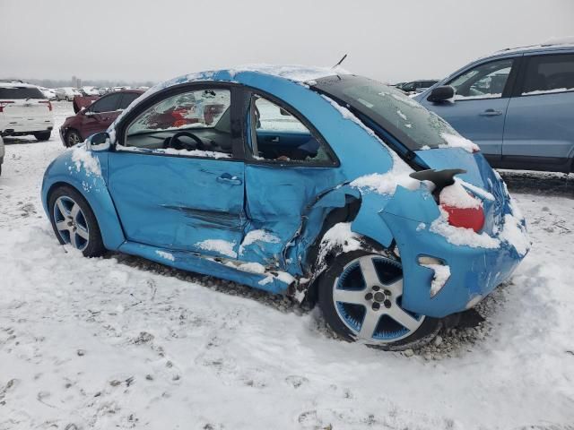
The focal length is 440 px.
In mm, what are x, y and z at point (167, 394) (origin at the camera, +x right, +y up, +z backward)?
(-608, -913, -2217)

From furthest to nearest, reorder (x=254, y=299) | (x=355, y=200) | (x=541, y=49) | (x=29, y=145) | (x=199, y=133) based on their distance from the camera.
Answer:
(x=29, y=145) → (x=541, y=49) → (x=199, y=133) → (x=254, y=299) → (x=355, y=200)

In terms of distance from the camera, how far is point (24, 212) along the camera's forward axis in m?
5.13

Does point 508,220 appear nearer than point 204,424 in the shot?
No

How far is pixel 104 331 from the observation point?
109 inches

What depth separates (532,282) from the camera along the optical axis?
3.14 meters

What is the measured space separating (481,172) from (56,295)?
3086 millimetres

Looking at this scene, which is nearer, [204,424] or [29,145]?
[204,424]

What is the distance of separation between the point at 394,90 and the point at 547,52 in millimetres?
3181

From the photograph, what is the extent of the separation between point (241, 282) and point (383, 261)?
40.9 inches

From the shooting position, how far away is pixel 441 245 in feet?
7.30

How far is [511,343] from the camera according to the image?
2588 mm

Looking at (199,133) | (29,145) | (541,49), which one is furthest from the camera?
(29,145)

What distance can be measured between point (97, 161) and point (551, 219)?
14.8 ft

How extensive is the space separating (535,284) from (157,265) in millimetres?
2958

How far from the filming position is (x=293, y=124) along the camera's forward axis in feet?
10.4

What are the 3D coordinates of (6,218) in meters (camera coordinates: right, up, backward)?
(-3.18, -0.04, -4.96)

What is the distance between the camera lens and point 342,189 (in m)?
2.56

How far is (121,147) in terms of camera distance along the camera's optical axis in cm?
350

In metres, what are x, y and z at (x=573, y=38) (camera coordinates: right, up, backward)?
(3.63, 2.23, -5.53)

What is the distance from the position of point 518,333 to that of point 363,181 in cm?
135

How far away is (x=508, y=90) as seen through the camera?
18.2ft
